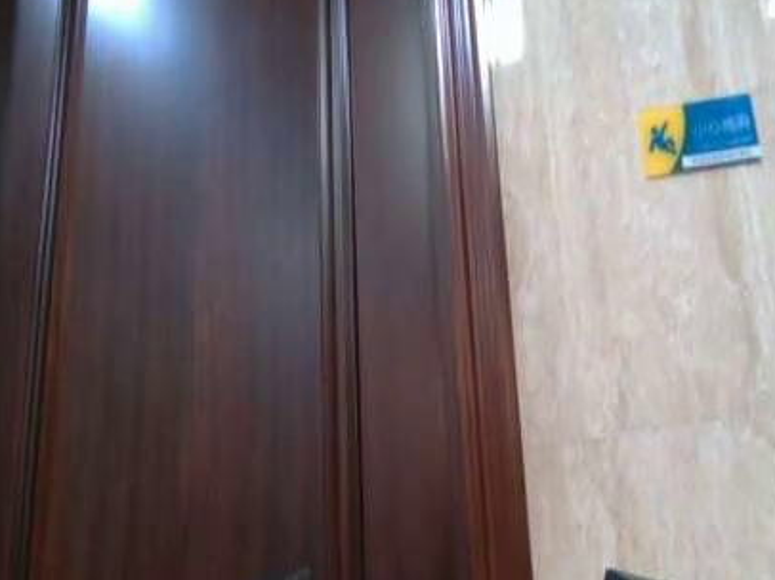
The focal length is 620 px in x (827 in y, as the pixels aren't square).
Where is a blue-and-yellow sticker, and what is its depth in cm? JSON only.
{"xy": [714, 132], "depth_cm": 66.6}
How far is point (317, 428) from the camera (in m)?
0.759
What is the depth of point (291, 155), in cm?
84.3
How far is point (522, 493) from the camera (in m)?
0.593
